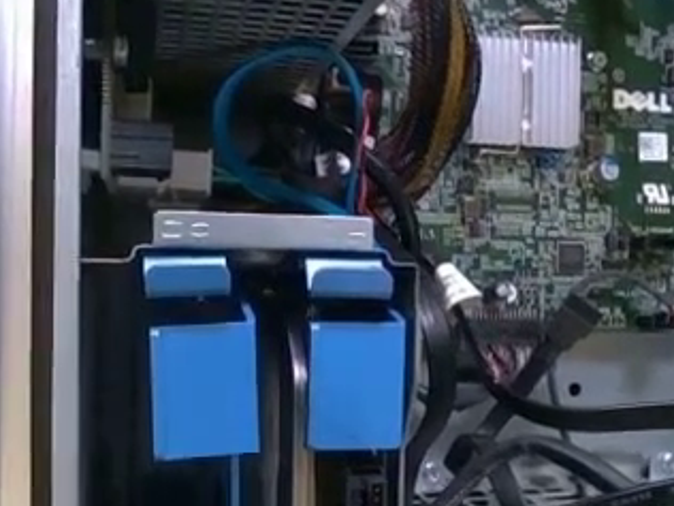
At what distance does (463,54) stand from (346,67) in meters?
0.039

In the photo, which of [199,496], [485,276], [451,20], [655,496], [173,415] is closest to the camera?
[173,415]

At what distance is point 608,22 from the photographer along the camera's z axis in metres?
0.334

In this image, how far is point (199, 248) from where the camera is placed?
165 millimetres

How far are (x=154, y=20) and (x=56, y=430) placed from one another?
0.097 meters

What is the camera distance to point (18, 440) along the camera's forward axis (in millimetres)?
302

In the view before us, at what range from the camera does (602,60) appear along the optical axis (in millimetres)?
332

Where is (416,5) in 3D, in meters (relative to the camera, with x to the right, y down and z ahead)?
(0.023, -0.069, 0.241)

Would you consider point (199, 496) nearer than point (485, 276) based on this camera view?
Yes

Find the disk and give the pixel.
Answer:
(355, 378)

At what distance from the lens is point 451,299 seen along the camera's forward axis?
237 mm

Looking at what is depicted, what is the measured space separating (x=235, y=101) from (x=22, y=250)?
0.374 ft

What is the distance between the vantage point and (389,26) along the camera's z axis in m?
0.312

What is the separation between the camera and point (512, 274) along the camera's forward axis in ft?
1.062

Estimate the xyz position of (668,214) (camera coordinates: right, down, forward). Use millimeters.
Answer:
(133, -15, 339)

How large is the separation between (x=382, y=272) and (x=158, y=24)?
0.088 m

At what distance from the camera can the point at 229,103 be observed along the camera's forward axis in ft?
0.763

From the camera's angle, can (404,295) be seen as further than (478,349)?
No
